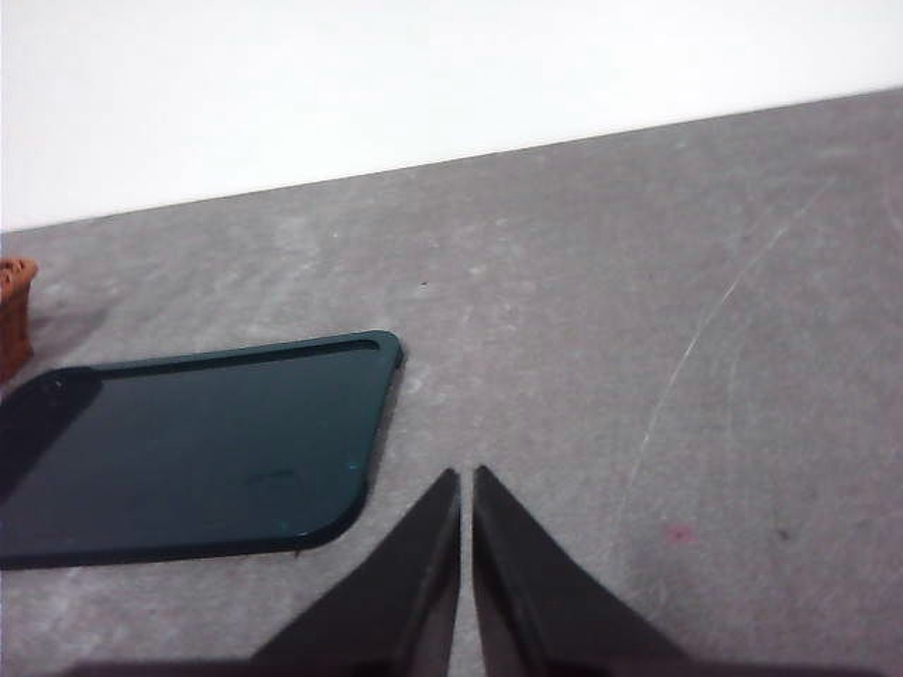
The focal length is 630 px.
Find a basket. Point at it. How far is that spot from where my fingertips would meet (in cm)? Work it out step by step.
Where the fingertips would meet: at (467, 489), depth ≈ 12.3 cm
Basket: at (17, 271), depth ≈ 46.6 cm
Forward = object depth - fingertip depth = 46.6 - 12.3 = 34.3 cm
Right of the fingertips ≈ -32.6 cm
Down from the fingertips ≈ -7.7 cm
Total distance = sqrt(forward^2 + right^2 + down^2) = sqrt(34.3^2 + (-32.6)^2 + (-7.7)^2) = 47.9 cm
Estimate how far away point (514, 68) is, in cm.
65.4
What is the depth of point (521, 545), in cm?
9.0
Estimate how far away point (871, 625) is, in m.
0.204
